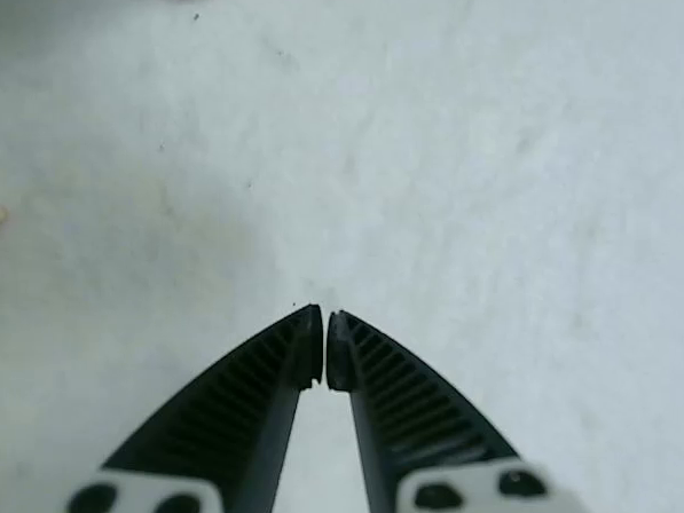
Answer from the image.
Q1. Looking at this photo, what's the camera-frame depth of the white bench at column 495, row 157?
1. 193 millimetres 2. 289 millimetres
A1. 1.

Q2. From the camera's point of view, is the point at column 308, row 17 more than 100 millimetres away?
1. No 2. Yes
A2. 2.

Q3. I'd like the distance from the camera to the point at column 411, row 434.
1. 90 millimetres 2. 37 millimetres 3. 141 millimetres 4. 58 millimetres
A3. 1.

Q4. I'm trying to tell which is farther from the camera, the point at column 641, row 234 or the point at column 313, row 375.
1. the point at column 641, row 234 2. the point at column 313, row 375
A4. 1.

